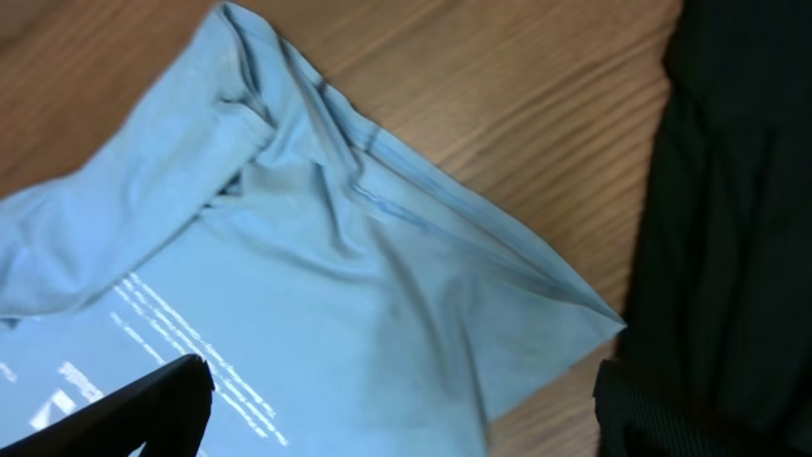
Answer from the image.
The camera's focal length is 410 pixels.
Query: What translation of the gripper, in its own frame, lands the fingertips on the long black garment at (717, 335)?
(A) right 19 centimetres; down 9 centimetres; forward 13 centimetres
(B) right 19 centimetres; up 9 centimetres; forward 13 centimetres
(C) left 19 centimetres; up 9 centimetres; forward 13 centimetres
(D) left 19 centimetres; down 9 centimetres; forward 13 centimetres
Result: A
